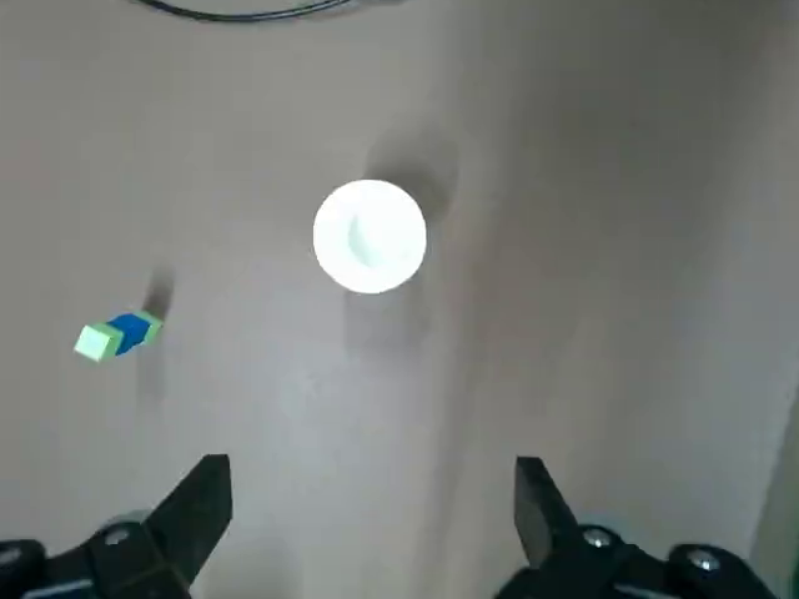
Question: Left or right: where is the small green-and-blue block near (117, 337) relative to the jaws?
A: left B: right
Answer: A

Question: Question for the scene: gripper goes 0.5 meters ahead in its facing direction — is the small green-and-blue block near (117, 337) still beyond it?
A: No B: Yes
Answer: A

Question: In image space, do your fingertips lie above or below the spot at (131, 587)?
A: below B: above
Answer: B

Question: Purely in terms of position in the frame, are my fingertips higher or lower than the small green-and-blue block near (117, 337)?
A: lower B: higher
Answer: A

